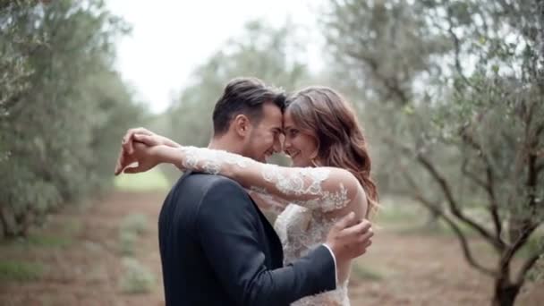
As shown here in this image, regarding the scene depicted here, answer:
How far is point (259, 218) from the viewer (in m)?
2.59

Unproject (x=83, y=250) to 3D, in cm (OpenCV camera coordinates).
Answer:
(-496, 256, 1540)

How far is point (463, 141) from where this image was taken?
6.69 metres

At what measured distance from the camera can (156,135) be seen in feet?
9.95

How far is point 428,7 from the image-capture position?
7051 mm

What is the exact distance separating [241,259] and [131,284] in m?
9.82

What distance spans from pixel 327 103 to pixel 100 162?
1959 centimetres

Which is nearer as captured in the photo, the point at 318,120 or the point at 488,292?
the point at 318,120

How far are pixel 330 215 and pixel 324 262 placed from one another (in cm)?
45

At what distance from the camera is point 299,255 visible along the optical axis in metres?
3.25

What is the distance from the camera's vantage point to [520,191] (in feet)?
21.4

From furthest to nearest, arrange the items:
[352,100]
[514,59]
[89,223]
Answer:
1. [89,223]
2. [352,100]
3. [514,59]

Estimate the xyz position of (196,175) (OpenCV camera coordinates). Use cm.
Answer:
(-35, 10, 269)

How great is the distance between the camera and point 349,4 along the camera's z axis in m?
9.17

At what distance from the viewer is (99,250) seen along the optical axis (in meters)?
15.6

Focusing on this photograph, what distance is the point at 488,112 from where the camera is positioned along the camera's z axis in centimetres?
520

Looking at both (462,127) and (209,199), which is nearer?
(209,199)

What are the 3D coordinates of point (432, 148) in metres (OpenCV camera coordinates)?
(2.46, -0.08, 8.95)

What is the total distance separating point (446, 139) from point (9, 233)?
1079cm

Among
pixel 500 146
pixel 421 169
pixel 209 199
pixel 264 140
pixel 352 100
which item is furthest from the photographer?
pixel 421 169

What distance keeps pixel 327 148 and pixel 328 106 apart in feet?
0.76

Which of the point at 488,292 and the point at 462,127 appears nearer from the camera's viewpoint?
the point at 462,127

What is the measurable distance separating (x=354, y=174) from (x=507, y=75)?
2.39 metres
